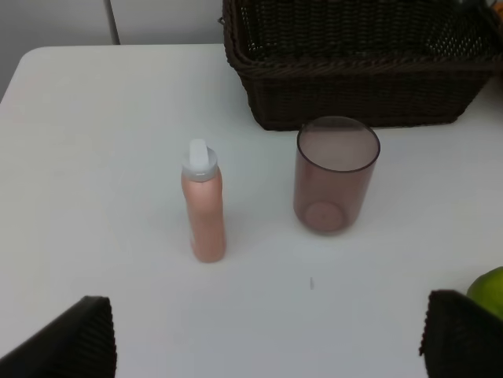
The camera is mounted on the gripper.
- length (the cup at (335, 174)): 11 centimetres
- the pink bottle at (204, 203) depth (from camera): 38 centimetres
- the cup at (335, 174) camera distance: 38 centimetres
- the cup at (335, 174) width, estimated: 6 centimetres
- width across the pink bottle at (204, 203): 3 centimetres
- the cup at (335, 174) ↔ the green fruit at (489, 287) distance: 14 centimetres
